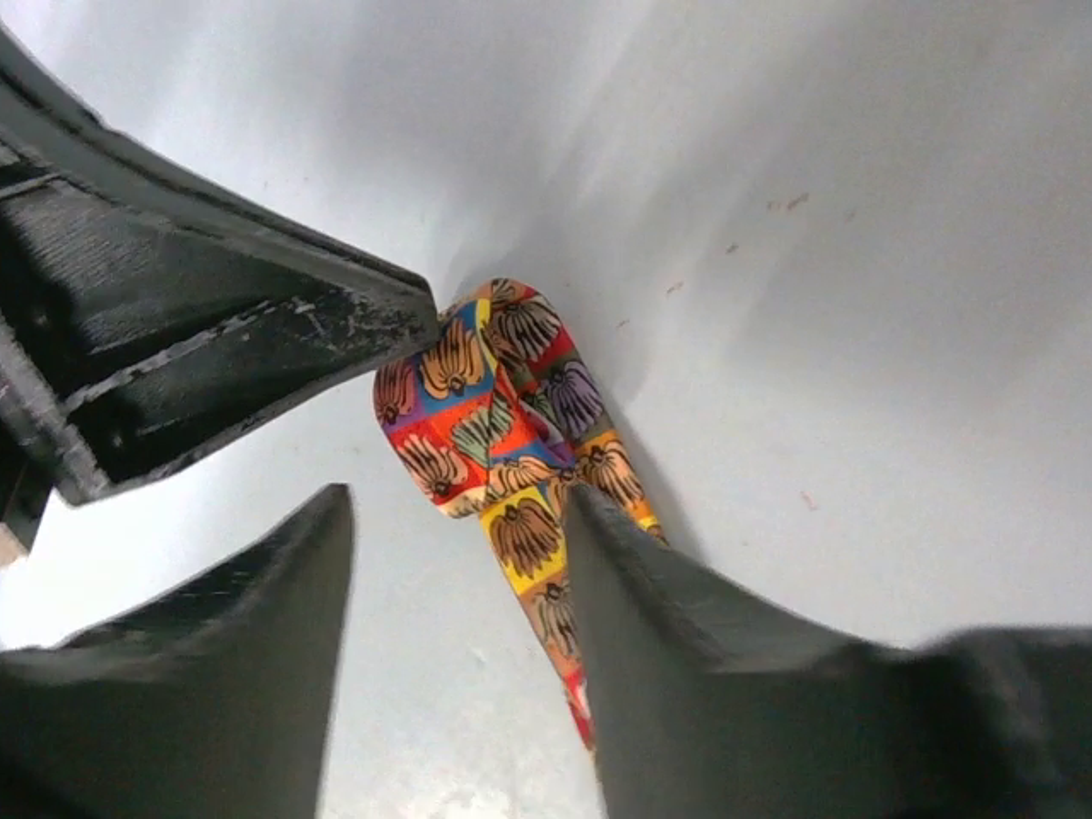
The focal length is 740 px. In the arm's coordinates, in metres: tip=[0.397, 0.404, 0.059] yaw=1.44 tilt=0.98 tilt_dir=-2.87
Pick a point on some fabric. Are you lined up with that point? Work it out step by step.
Fabric: pixel (495, 422)
Where the gripper would land if lowered straight down: (523, 483)
Error right in the image ≈ -0.003 m
Error up in the image ≈ 0.016 m
Image right, in the arm's axes = (cos(yaw), sin(yaw)) = (cos(1.44), sin(1.44)) = (0.130, 0.991)
Image up, in the arm's axes = (-sin(yaw), cos(yaw)) = (-0.991, 0.130)
Move = error right · image right + error up · image up = -0.003 · (0.130, 0.991) + 0.016 · (-0.991, 0.130) = (-0.016, -0.001) m
Target = tip + move = (0.397, 0.404) + (-0.016, -0.001) = (0.381, 0.403) m
Length of the move = √((-0.016)² + (-0.001)²) = 0.016 m
Lined up (within 0.02 m)? 0.016 < 0.02, so yes
